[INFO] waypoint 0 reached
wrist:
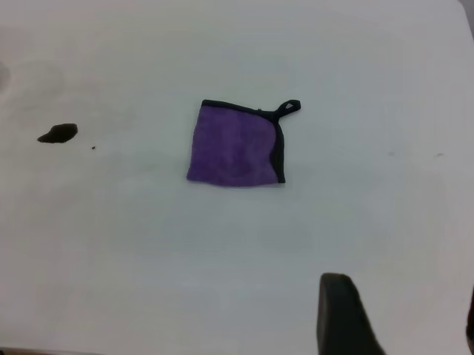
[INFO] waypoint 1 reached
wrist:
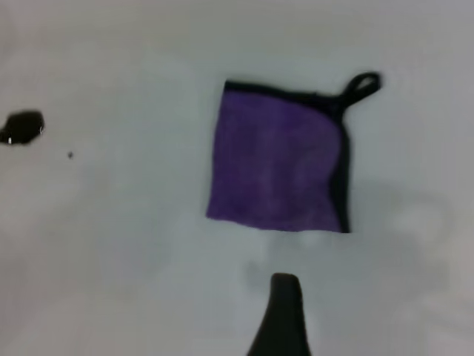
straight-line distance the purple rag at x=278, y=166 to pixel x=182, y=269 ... 11.7 cm
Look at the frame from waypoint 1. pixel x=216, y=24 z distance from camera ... 39.5 cm
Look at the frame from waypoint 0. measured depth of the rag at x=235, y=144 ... 56.6 cm
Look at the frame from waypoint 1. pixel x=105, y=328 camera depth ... 37.9 cm
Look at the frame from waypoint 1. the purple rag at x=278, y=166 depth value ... 37.6 cm
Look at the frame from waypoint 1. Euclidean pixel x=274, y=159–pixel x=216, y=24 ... 12.9 cm
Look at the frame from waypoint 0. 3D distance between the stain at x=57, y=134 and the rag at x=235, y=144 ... 22.9 cm
